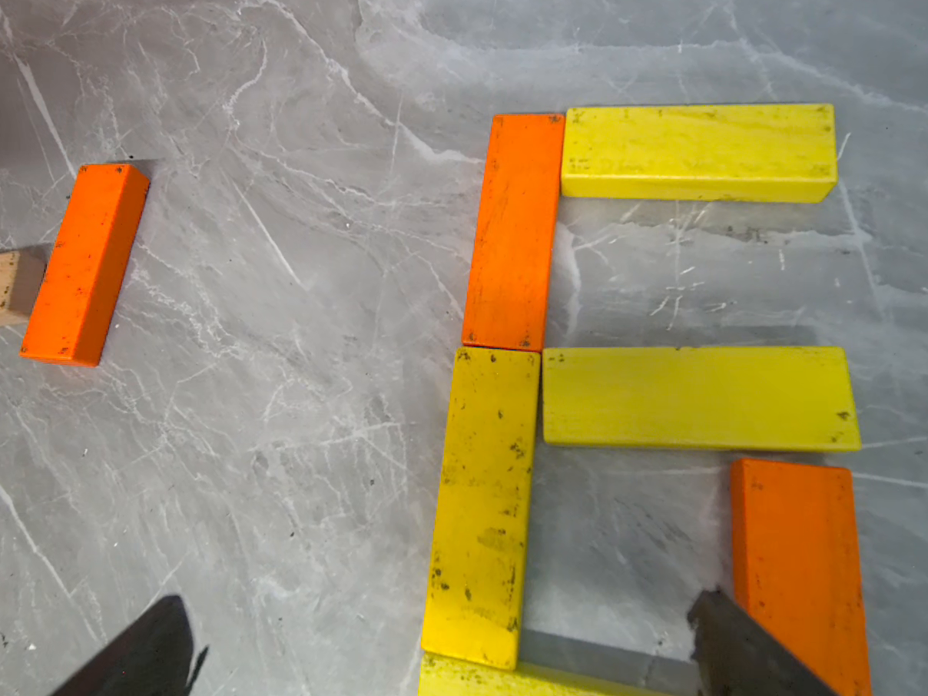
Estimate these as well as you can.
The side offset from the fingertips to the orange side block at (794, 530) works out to 10 cm to the right.
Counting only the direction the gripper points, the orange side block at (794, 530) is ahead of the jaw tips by 5 cm.
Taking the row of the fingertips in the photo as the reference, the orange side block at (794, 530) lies above it.
